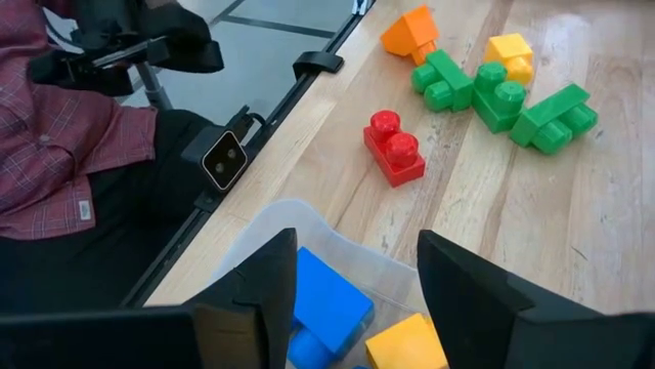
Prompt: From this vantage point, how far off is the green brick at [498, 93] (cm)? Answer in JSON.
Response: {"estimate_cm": 29.3}

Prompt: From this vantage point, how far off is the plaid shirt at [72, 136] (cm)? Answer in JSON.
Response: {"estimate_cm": 53.9}

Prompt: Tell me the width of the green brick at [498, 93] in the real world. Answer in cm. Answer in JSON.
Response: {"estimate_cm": 5.6}

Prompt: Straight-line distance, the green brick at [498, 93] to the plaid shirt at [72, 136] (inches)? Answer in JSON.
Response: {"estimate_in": 24.6}

